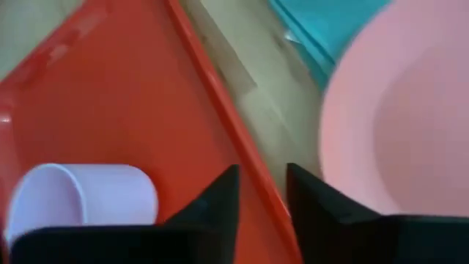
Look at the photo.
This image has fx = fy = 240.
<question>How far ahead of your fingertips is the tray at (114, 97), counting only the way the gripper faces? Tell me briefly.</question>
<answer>I'd say 0.195 m.</answer>
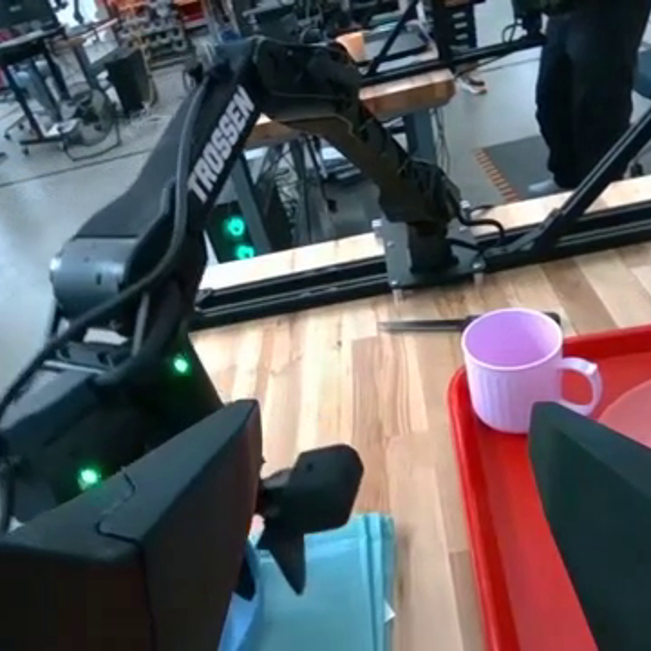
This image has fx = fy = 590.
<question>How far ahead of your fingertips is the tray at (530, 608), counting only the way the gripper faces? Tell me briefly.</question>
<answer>I'd say 0.232 m.</answer>
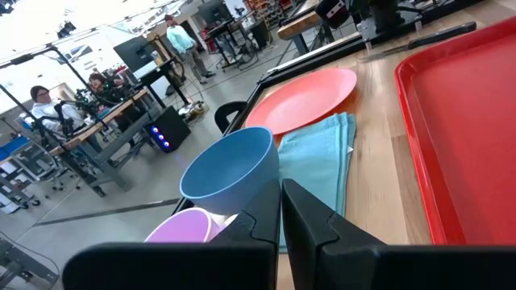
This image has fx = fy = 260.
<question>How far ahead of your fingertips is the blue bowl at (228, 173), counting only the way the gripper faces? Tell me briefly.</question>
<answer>I'd say 0.296 m.</answer>
